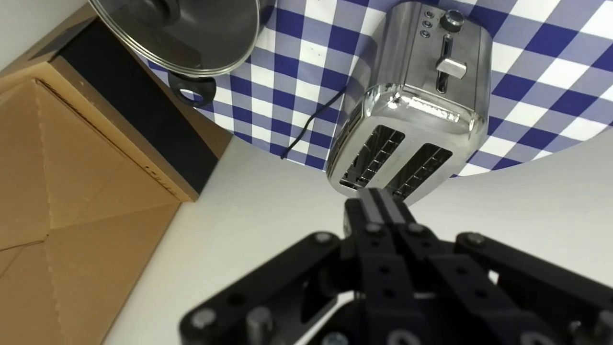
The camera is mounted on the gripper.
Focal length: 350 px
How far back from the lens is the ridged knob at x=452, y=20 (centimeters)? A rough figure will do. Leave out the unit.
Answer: 41
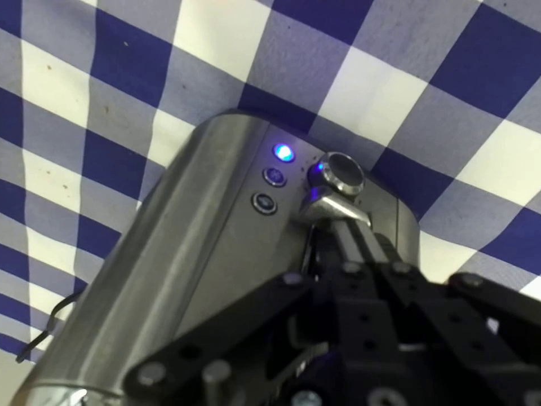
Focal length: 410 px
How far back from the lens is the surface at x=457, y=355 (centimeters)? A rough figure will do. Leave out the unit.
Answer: 9
